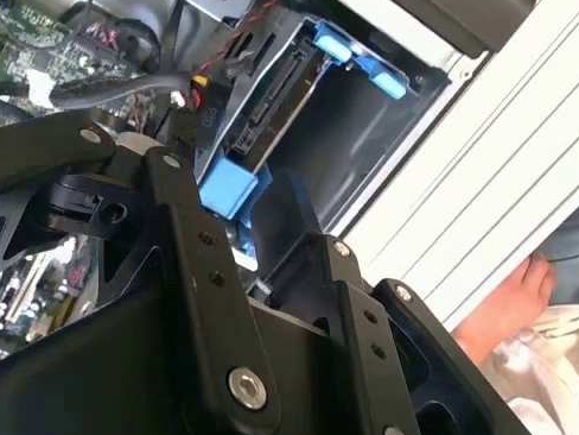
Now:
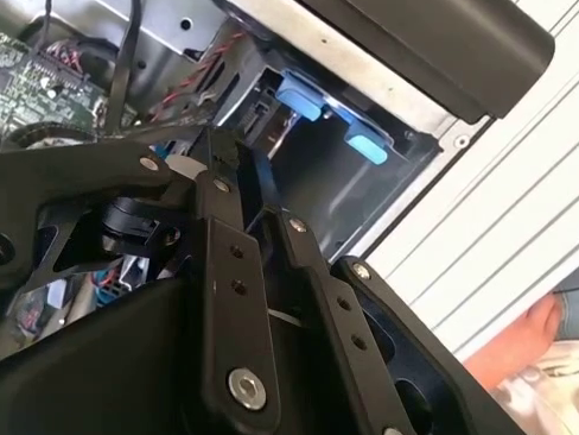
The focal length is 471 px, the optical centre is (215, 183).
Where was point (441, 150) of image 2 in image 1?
[450, 82]
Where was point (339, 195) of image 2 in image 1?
[360, 139]
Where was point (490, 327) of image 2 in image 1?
[487, 284]
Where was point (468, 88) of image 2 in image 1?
[470, 27]
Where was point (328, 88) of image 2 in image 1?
[356, 34]
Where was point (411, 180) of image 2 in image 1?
[425, 111]
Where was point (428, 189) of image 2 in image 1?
[440, 118]
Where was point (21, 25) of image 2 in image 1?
[61, 10]
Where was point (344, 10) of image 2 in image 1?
out of view
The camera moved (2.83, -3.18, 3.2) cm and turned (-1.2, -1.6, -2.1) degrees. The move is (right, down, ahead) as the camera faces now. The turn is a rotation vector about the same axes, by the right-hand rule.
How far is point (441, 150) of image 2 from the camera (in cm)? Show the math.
Same point in image 1: (450, 82)
Lens distortion: small
Without the rotation = (450, 82) rotated by (1.2, 1.6, 2.1) degrees = (472, 79)
Disparity in y = 79 - 150 = -71 px
Pixels from centre = 79 - 183 = -104 px
Depth = (focal length × move down - pixels from centre × move ahead) / disparity = (471 × (-3.18) - (-104) × 3.2) / (-71) = (-1497.78 - (-332.8)) / (-71) = -1164.98 / (-71) = 16.4 cm
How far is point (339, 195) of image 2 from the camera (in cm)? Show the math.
Same point in image 1: (360, 139)
Lens distortion: small
Without the rotation = (360, 139) rotated by (1.2, 1.6, 2.1) degrees = (377, 134)
Disparity in y = 134 - 195 = -61 px
Pixels from centre = 134 - 183 = -49 px
Depth = (focal length × move down - pixels from centre × move ahead) / disparity = (471 × (-3.18) - (-49) × 3.2) / (-61) = (-1497.78 - (-156.8)) / (-61) = -1340.98 / (-61) = 22.0 cm
